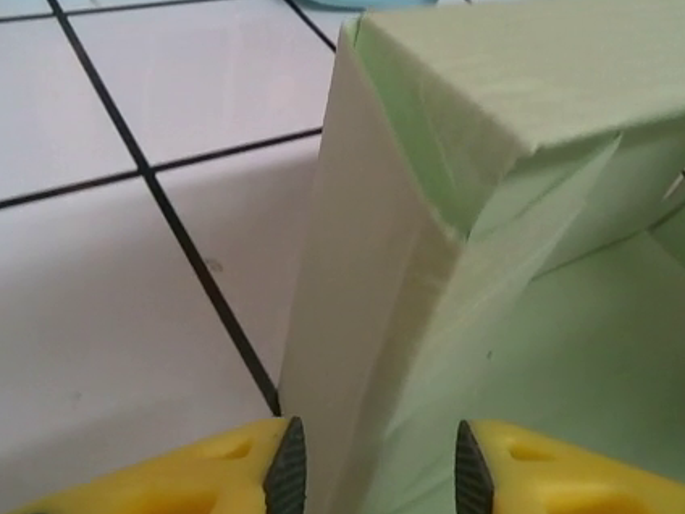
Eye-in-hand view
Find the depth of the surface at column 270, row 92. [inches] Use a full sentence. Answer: The camera is separated from the surface at column 270, row 92 by 9.7 in.
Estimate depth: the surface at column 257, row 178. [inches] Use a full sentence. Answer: From the lens, the surface at column 257, row 178 is about 8.4 in away.
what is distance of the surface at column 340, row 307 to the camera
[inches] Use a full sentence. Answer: The distance between the camera and the surface at column 340, row 307 comes out to 4.3 in.
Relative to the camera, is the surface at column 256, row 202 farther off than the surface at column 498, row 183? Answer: Yes
